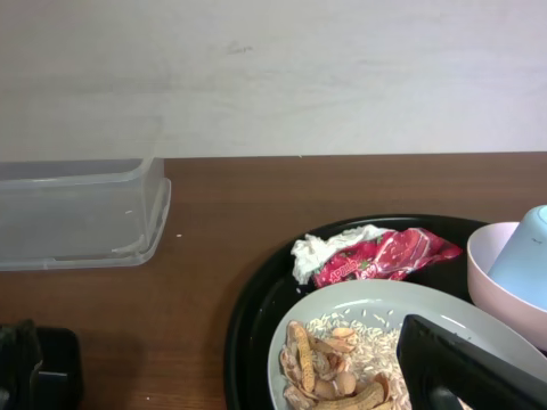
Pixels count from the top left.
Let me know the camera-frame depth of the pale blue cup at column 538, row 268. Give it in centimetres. About 26.5 cm.
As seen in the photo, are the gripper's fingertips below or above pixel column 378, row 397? The gripper's fingertips appear above pixel column 378, row 397 in the photo.
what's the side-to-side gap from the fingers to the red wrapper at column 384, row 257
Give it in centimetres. 15.0 cm to the right, approximately.
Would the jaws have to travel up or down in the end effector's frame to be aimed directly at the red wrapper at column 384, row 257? In the gripper's frame, the vertical direction toward the red wrapper at column 384, row 257 is down.
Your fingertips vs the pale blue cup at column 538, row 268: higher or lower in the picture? In the picture, the fingertips appear lower than the pale blue cup at column 538, row 268.
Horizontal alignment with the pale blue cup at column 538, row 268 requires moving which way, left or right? Right.
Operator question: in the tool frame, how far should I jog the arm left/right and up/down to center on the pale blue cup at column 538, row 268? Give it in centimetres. Go 22.9 cm to the right and 8.5 cm down.
